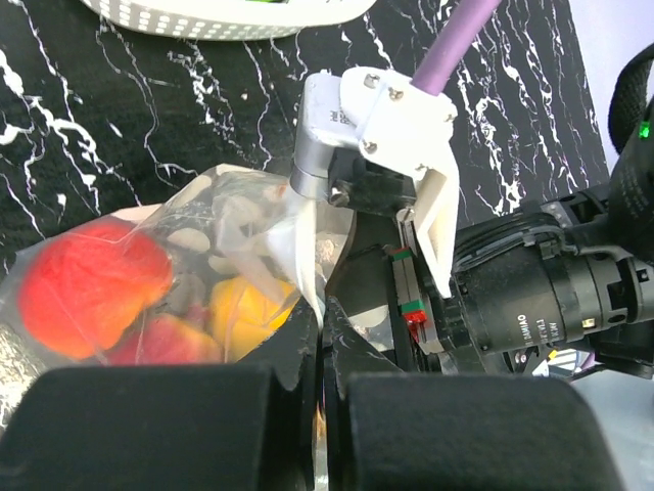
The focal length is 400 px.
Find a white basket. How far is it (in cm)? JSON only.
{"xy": [278, 17], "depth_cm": 24.7}
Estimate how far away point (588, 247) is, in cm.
14.3
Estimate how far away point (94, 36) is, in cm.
27.1
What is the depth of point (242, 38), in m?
0.307
